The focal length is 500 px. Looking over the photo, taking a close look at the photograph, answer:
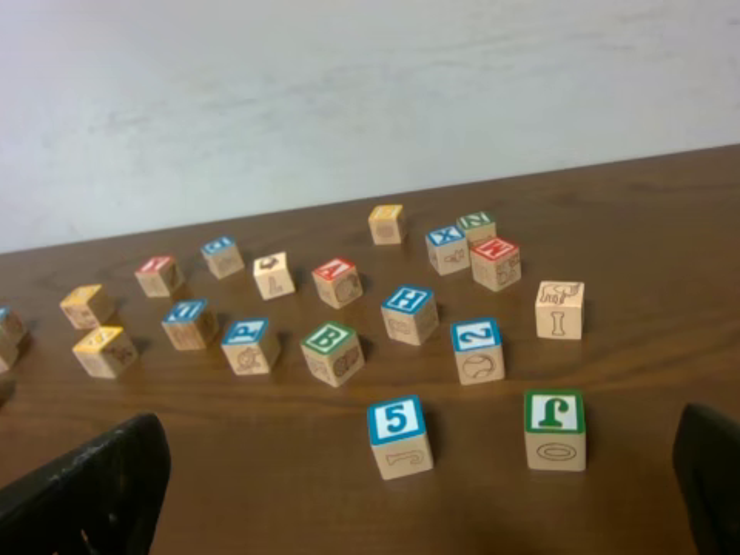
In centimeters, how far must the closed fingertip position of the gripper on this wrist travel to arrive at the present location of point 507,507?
18.7

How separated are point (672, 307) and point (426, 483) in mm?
216

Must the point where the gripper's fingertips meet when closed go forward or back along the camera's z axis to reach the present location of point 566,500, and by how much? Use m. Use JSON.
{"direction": "forward", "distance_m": 0.150}

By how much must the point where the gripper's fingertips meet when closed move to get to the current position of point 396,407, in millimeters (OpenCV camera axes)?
(8, 40, 190)

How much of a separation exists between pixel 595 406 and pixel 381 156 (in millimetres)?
392

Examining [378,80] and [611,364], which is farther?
[378,80]

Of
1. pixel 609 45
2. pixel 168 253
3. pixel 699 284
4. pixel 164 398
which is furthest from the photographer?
pixel 168 253

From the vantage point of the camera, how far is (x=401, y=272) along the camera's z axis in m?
0.46

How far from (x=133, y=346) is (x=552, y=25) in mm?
500

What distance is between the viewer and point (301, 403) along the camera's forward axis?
1.154 ft

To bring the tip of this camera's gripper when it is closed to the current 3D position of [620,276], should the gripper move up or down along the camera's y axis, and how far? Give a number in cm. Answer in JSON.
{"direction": "up", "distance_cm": 3.5}

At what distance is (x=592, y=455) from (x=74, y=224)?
2.293 feet

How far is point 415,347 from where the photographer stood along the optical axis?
371 mm

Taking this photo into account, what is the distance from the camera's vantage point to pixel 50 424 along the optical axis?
0.40 m

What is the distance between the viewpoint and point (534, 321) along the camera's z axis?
36.3 cm

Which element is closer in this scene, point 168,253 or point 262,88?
point 262,88

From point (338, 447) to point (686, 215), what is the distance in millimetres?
368

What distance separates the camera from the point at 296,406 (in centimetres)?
35.0

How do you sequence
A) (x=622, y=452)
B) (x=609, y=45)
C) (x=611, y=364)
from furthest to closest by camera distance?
(x=609, y=45) → (x=611, y=364) → (x=622, y=452)

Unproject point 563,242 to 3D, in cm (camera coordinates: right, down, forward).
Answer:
(17.6, -3.1, 44.0)

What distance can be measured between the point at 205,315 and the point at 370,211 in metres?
0.24

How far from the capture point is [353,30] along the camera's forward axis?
0.52 m

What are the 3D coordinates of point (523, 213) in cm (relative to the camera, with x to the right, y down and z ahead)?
(15.9, -6.6, 50.4)

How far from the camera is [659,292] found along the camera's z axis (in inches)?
14.01

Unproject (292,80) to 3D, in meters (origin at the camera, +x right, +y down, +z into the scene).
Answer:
(-0.084, -0.216, 0.557)

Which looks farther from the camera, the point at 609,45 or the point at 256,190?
the point at 256,190

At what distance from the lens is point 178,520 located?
0.968 feet
